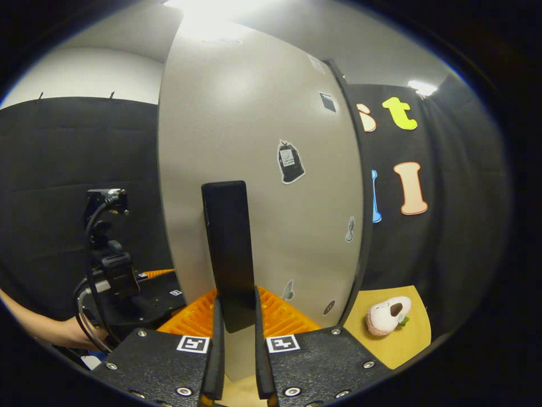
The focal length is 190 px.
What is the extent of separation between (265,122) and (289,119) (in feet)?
0.095

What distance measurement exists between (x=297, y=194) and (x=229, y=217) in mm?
80

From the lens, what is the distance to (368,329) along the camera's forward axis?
0.408 m

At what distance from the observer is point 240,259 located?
0.110m

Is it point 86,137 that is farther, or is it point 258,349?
point 86,137

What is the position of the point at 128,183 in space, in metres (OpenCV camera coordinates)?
(-0.455, -0.087, 0.475)

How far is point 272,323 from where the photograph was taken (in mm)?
79

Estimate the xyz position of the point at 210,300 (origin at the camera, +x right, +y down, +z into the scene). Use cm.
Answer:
(-3.8, 7.3, 10.3)

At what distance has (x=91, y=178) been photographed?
1.192ft

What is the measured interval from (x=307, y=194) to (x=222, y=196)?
9.4 cm

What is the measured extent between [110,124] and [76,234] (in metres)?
0.401

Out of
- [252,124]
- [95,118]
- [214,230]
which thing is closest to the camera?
[214,230]

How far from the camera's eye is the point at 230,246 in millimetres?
106

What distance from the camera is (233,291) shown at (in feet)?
0.356

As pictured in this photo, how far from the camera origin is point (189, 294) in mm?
106

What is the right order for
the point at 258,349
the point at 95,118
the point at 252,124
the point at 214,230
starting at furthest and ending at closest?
the point at 95,118, the point at 252,124, the point at 214,230, the point at 258,349

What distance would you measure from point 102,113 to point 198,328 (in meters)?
0.610

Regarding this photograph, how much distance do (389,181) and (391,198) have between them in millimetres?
86

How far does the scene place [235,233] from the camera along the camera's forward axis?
0.354 feet

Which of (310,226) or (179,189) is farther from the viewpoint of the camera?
(310,226)

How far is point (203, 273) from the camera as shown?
0.114m

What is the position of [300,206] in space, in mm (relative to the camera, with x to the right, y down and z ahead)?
(27, 2, 170)

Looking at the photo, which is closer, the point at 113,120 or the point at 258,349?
the point at 258,349
